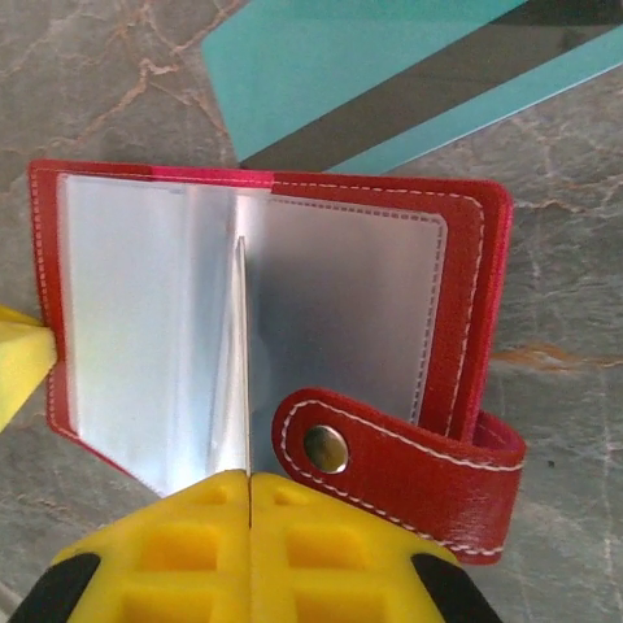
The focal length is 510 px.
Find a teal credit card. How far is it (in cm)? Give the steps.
Location: (329, 85)
Edges: (213, 86), (573, 86)
Apparent size = 573 − 213 = 360 px
Physical size ≈ 8.5 cm
Depth = focal length × physical size ÷ apparent size = 510 × 8.5 ÷ 360 = 12.0 cm
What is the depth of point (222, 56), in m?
0.14
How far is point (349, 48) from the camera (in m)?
0.12
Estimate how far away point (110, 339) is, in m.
0.17
